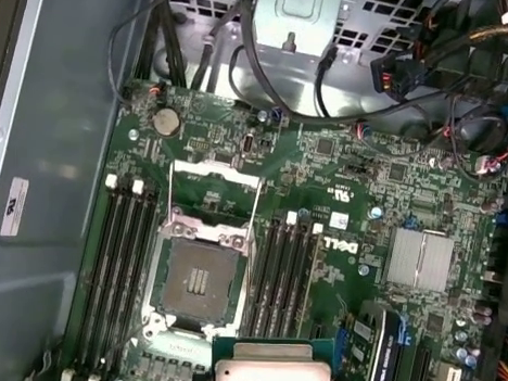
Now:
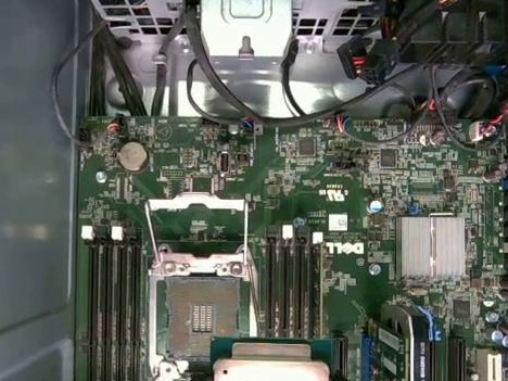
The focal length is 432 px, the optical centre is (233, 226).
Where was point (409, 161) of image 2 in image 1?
[415, 178]
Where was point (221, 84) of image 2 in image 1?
[261, 72]
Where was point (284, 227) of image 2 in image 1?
[290, 213]
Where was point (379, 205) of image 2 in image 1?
[379, 213]
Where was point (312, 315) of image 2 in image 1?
[297, 298]
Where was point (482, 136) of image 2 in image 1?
[486, 170]
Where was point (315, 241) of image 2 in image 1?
[314, 231]
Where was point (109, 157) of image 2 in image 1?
[144, 119]
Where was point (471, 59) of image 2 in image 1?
[489, 95]
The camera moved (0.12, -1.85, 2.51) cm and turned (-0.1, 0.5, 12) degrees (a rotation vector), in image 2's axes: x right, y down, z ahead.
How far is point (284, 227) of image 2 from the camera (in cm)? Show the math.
In image 1: (290, 213)
Lens distortion: small
Without the rotation = (290, 213) rotated by (0.1, -0.5, -12) degrees = (282, 201)
Parallax in y = 201 - 227 = -26 px
Pixels from centre = 201 - 226 = -25 px
Depth = (focal length * move down - pixels from centre * move ahead) / parallax = (432 * (-1.85) - (-25) * 2.51) / (-26) = (-799.2 - (-62.75)) / (-26) = -736.45 / (-26) = 28.3 cm
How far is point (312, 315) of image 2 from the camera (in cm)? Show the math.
In image 1: (297, 298)
Lens distortion: small
Without the rotation = (297, 298) rotated by (0.1, -0.5, -12) degrees = (307, 283)
Parallax in y = 283 - 315 = -32 px
Pixels from centre = 283 - 226 = 57 px
Depth = (focal length * move down - pixels from centre * move ahead) / parallax = (432 * (-1.85) - 57 * 2.51) / (-32) = (-799.2 - 143.07) / (-32) = -942.27 / (-32) = 29.4 cm
